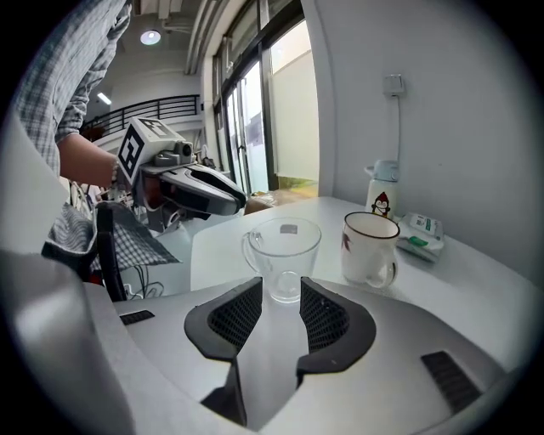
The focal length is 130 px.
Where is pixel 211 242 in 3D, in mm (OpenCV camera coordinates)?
(-177, 71, 319)

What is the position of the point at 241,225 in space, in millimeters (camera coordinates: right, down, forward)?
(-113, 30, 402)

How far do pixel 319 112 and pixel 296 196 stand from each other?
1.668ft

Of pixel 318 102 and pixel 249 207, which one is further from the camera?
pixel 249 207

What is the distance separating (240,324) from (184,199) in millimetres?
146

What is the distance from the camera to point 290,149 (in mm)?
1267

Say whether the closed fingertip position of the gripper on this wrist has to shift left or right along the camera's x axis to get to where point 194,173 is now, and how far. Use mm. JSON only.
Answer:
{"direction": "left", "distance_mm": 121}

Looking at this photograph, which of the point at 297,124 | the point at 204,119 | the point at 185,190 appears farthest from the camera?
the point at 204,119

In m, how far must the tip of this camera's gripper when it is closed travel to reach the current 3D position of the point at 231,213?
0.093

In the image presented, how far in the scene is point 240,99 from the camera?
1.710 m

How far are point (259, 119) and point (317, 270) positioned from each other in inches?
74.81

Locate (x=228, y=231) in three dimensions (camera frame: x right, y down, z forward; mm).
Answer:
(-147, 46, 370)

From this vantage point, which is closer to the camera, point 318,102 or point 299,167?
point 318,102

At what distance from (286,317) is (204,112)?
4.660 metres

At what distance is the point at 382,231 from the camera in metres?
0.156

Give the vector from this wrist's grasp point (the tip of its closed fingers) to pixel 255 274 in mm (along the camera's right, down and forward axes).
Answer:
(-32, 54, 113)

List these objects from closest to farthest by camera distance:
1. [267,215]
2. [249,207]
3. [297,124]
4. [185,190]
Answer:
1. [185,190]
2. [267,215]
3. [249,207]
4. [297,124]

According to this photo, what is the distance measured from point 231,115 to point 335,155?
270.4 cm

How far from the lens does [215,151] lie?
3407 millimetres

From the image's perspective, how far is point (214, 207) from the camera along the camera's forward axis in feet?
0.486

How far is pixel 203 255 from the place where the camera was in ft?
0.893

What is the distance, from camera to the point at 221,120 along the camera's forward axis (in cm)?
282.9

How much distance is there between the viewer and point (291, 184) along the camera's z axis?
150.4cm

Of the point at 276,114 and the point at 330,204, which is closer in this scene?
the point at 330,204

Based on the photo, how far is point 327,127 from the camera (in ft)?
1.764

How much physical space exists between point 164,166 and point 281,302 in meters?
0.249

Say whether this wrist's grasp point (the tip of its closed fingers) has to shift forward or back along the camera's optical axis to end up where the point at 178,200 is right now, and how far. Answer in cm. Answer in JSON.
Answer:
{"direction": "forward", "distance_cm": 3.0}
